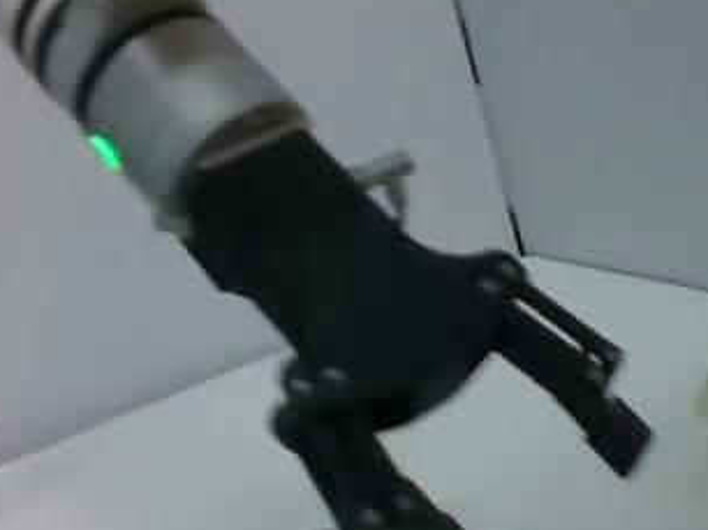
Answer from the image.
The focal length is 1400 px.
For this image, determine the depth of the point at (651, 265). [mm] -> 915 mm
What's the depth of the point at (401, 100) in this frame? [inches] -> 40.0 in
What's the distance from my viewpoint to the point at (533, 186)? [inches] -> 40.1 in
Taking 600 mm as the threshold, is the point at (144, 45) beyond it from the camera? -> Nope
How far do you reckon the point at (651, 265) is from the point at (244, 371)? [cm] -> 28.9 cm
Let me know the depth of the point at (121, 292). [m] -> 0.966 m
